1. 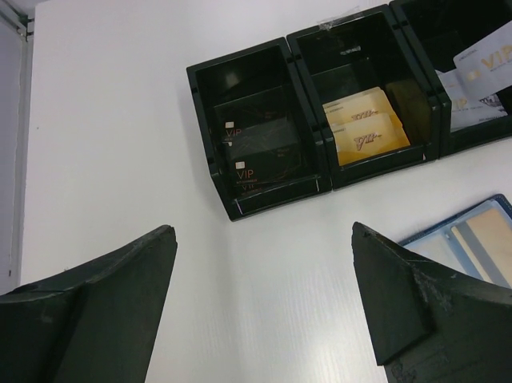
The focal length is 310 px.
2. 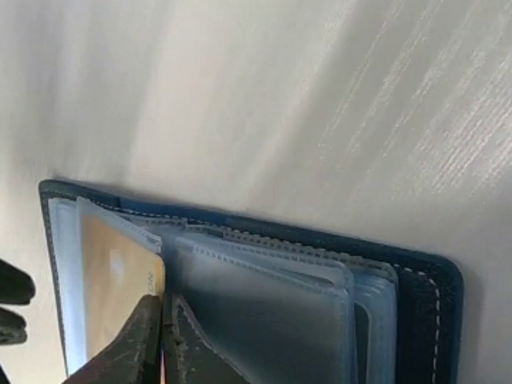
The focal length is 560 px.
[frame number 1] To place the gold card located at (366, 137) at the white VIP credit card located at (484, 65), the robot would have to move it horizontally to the right in the image.
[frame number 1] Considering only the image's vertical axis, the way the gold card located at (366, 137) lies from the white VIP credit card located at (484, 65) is down.
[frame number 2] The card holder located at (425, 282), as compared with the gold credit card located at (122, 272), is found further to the right in the image.
